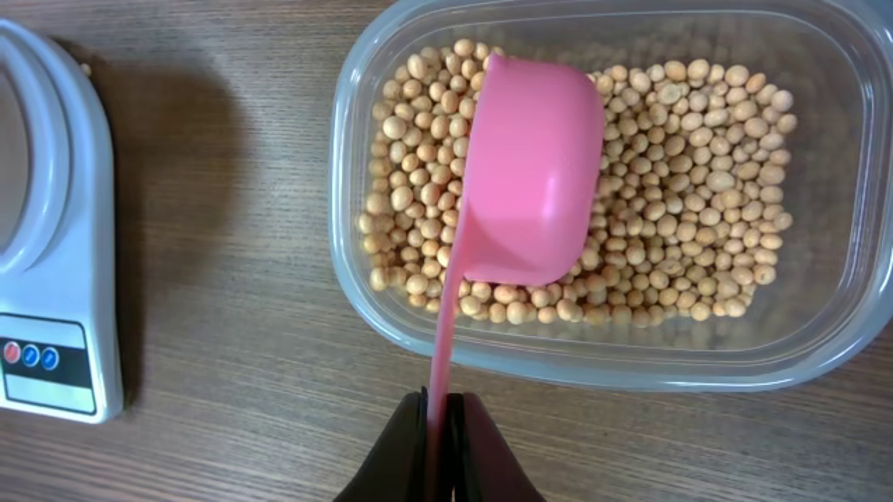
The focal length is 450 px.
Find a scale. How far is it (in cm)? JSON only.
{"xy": [60, 367], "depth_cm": 24.9}
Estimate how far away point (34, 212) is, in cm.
21.7
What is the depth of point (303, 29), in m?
0.223
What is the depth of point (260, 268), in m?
0.237
